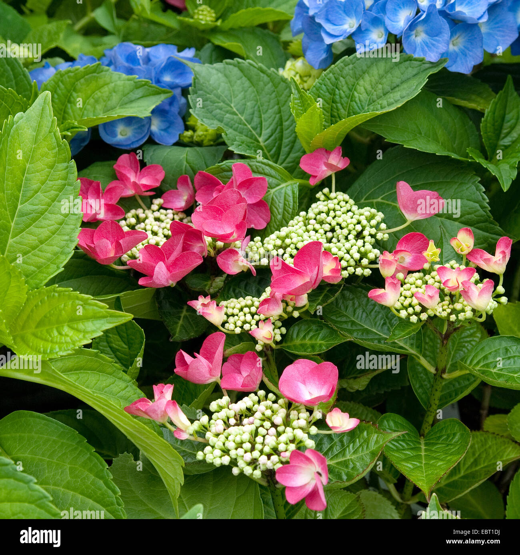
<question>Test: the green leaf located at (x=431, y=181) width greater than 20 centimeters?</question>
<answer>no</answer>
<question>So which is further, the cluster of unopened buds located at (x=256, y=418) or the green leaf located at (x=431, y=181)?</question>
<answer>The green leaf is the farther one.</answer>
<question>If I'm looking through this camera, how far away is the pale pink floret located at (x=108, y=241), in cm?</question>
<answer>54.1 centimeters or so.</answer>
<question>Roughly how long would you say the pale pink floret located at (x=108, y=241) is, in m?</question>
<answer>Estimated 0.046 meters.</answer>
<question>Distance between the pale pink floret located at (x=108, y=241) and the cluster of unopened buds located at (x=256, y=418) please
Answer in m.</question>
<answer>Straight line: 0.158 meters.</answer>
